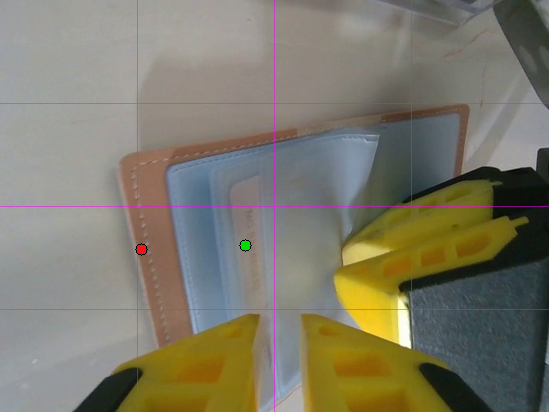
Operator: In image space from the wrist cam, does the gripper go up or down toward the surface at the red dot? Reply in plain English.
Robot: Looks like up.
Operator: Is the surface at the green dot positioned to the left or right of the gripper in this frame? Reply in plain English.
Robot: I'd say left.
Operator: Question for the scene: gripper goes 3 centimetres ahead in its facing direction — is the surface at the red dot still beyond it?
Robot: no
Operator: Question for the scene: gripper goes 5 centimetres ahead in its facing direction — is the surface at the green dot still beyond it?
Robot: no
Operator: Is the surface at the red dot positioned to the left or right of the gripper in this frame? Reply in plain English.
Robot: Left, no doubt.
